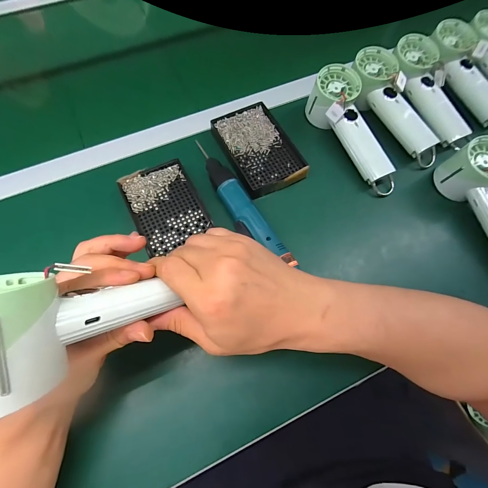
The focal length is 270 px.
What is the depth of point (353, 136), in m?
0.352
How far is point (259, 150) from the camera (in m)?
0.379
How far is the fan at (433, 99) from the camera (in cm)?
40.5
